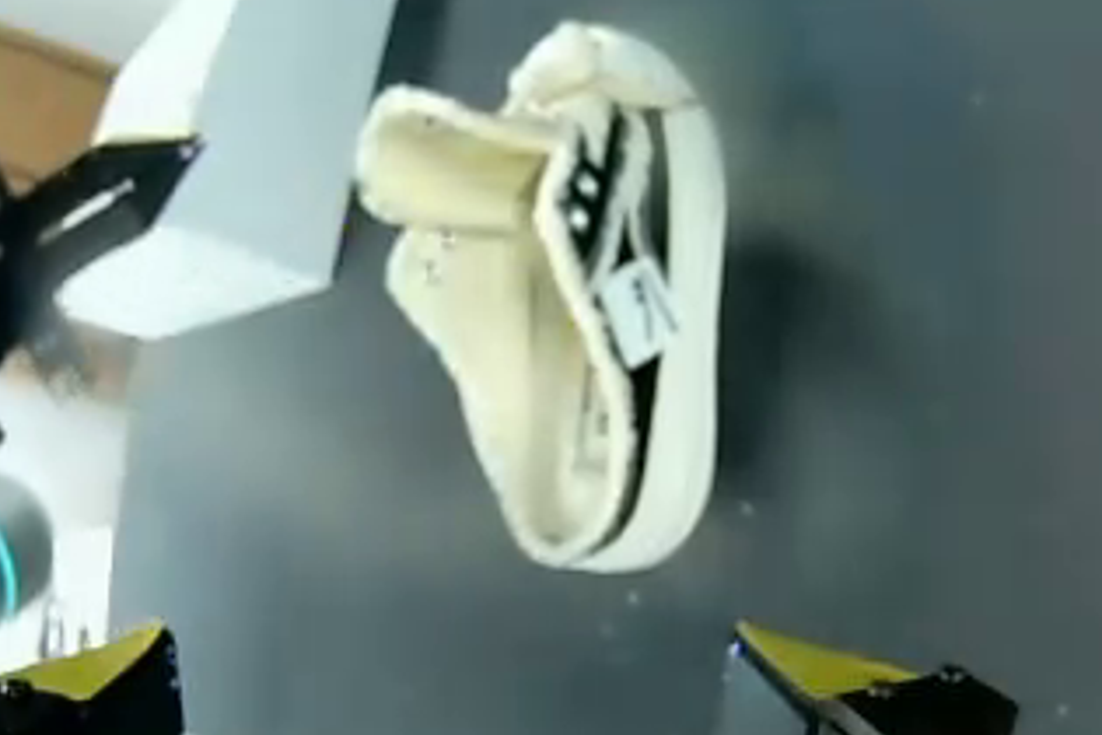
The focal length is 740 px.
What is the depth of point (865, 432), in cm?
24.0
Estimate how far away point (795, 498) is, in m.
0.255
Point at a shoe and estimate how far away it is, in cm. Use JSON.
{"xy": [561, 218], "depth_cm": 24.2}
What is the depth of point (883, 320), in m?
0.244
